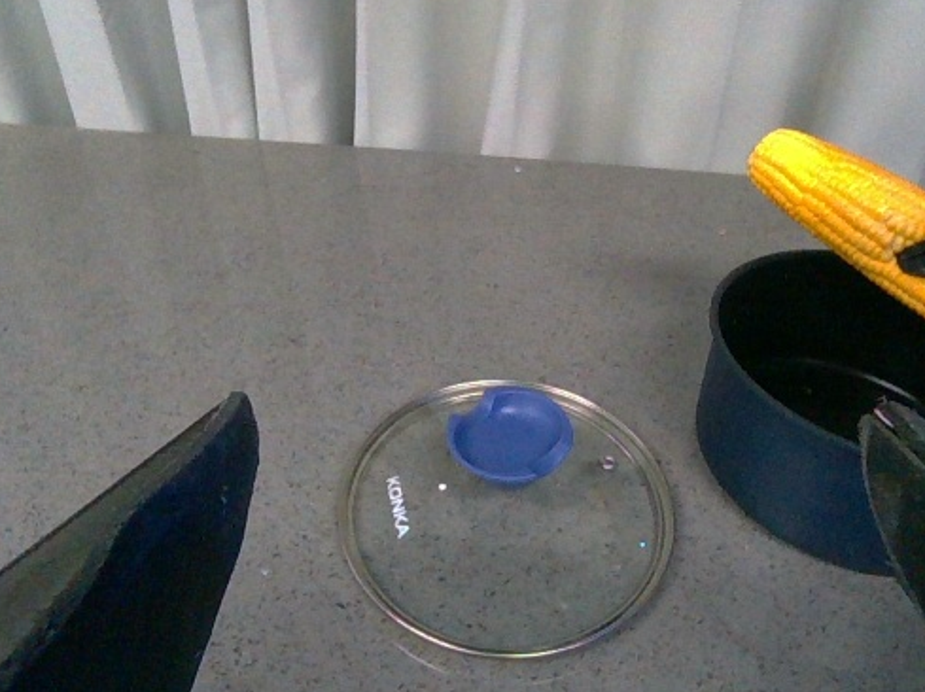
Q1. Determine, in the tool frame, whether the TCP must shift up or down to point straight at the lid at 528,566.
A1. down

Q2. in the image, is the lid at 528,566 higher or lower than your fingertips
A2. lower

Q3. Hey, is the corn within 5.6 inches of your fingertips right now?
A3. no

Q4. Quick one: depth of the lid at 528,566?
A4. 14.0 inches

